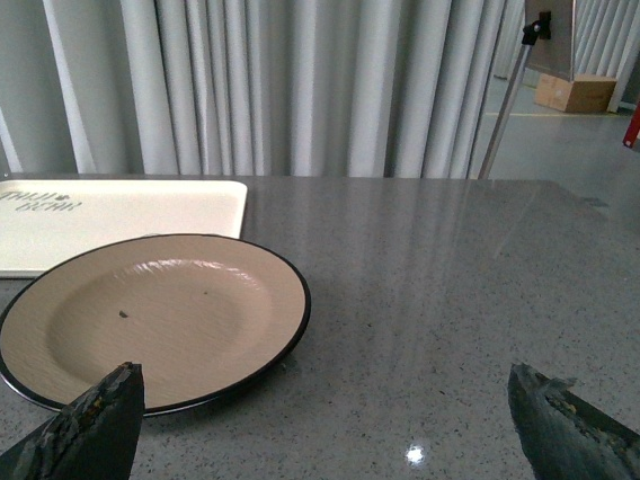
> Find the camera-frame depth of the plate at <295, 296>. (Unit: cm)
34.3 cm
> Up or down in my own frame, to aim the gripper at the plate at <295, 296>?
down
